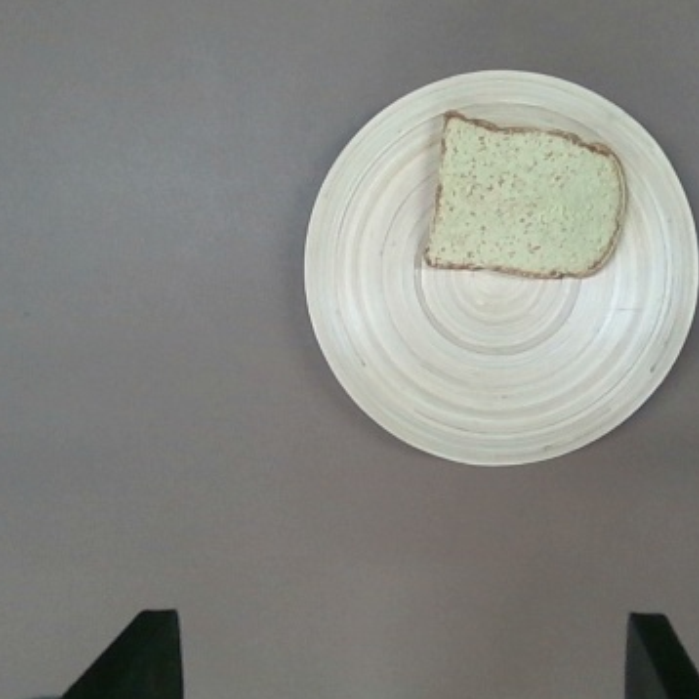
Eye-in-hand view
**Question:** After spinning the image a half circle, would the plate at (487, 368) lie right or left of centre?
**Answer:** left

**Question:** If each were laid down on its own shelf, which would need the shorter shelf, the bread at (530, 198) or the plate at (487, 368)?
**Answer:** the bread

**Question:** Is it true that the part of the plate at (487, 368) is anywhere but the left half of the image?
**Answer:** yes

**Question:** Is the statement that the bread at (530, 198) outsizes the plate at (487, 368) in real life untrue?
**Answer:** yes

